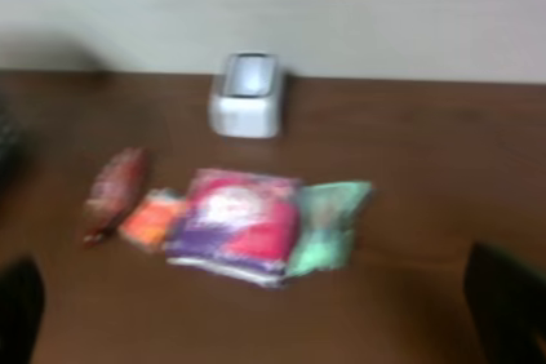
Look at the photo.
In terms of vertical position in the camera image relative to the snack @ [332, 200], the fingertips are further down.
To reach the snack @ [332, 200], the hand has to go right.
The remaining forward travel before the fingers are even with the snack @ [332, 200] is 33.6 centimetres.
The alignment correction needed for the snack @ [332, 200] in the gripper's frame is 10.0 centimetres to the right and 20.5 centimetres down.
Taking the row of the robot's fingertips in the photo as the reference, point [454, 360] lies below it.
